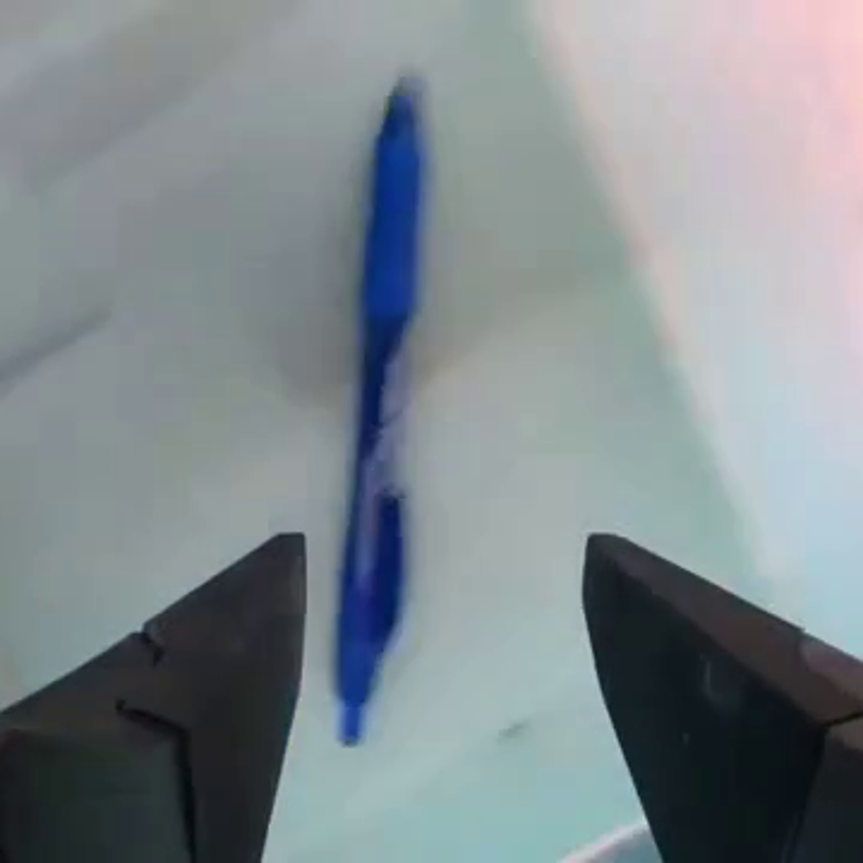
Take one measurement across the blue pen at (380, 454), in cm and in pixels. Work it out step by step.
True size: about 14.9 cm
Opposite edges: (361, 740), (407, 80)
Size in the image = sqrt((407 - 361)^2 + (740 - 80)^2) = 662 px
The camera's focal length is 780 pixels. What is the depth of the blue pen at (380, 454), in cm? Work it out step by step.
Depth = focal length * true size / size in the image = 780 * 14.9 / 662 = 17.6 cm
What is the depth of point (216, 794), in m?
0.065
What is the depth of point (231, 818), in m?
0.070
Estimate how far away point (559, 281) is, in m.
0.163
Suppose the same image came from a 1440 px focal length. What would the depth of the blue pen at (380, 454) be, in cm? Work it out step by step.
Depth = focal length * true size / size in the image = 1440 * 14.9 / 662 = 32.4 cm
